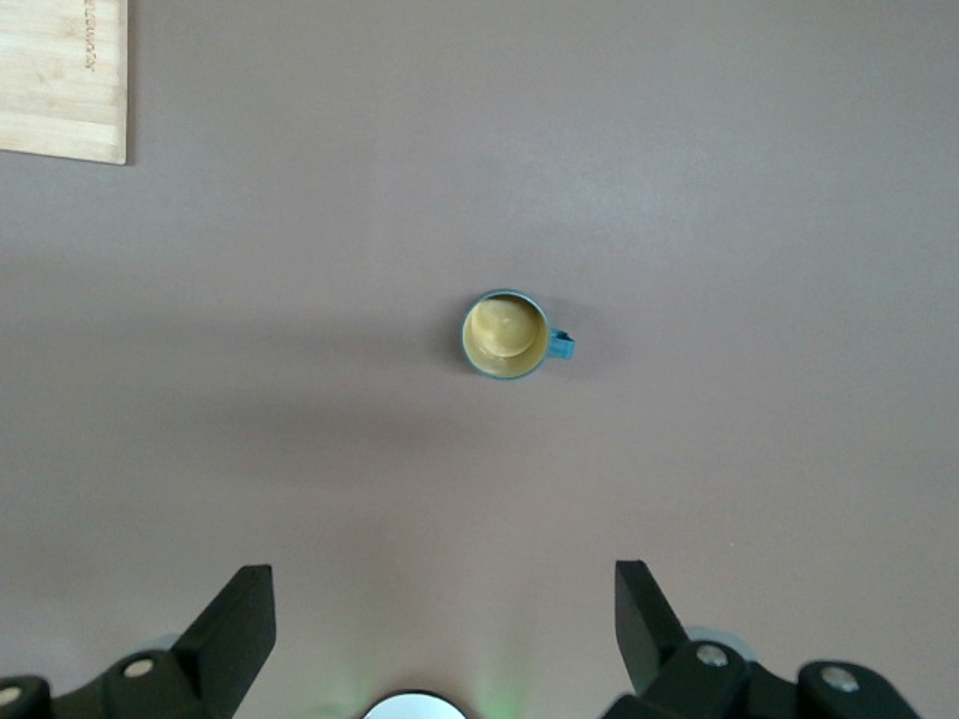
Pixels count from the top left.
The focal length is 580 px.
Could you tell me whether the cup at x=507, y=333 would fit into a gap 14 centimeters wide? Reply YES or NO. YES.
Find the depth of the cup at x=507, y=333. I'd say 0.610 meters.
